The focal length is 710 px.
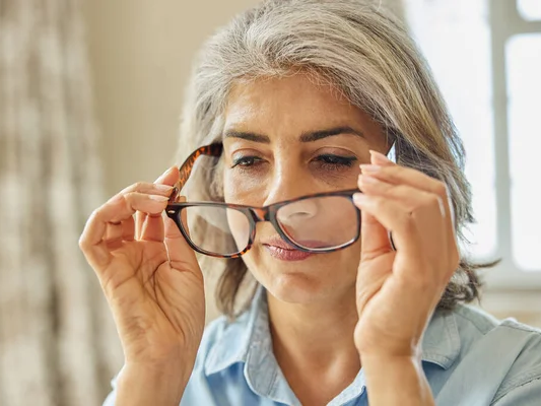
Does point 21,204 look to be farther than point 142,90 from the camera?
No

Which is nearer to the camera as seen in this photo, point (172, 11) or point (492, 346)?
point (492, 346)

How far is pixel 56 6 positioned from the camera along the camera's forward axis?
99.7 inches

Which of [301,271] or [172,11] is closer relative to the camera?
[301,271]

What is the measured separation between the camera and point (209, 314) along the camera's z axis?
2621 millimetres

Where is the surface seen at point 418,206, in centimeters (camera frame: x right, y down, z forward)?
(20, 0, 97)

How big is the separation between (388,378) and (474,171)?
89.5 inches

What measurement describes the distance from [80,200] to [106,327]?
18.3 inches

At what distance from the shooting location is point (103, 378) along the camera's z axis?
2.48m

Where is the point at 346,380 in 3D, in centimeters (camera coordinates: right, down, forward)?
(15, 35, 141)

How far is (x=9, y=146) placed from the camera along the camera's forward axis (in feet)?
7.82

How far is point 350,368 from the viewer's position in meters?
1.41

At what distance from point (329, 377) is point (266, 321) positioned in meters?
0.19

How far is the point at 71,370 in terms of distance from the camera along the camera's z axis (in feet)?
7.90

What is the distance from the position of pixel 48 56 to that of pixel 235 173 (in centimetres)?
142

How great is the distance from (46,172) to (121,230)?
131cm

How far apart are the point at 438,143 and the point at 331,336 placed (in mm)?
440

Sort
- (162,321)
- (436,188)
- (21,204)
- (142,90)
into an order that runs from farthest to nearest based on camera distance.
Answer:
(142,90)
(21,204)
(162,321)
(436,188)

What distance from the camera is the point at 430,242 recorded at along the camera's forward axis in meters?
0.99

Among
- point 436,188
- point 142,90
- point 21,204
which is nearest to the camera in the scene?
point 436,188

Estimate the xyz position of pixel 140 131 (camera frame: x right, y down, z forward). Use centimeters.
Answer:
(-53, -29, 287)

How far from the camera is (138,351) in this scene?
123 cm

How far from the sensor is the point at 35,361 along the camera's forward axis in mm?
2330
